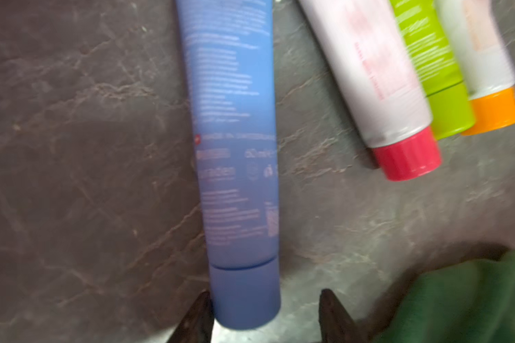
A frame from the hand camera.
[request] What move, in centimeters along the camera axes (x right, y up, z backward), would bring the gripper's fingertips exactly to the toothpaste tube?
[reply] (-1.2, 6.6, 0.6)
